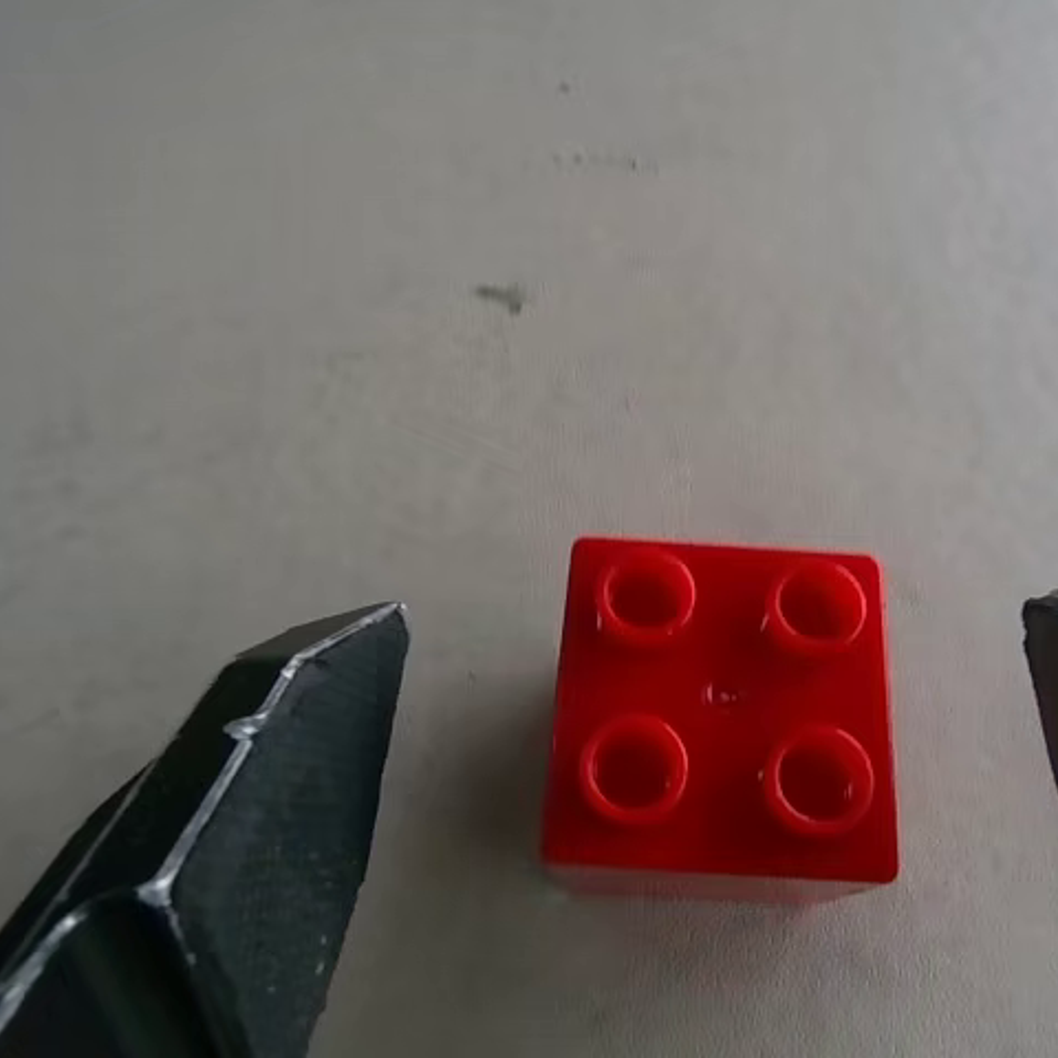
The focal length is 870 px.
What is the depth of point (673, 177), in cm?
16.5
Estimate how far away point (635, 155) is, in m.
0.168
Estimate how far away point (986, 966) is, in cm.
10.4
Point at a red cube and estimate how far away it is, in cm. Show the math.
Position in the image: (726, 732)
Edge pixels: (555, 713), (890, 730)
Apparent size = √((890 - 555)² + (730 - 713)²) = 335 px
Actual size ≈ 3.3 cm
Depth = focal length · actual size / apparent size = 870 · 3.3 / 335 = 8.6 cm
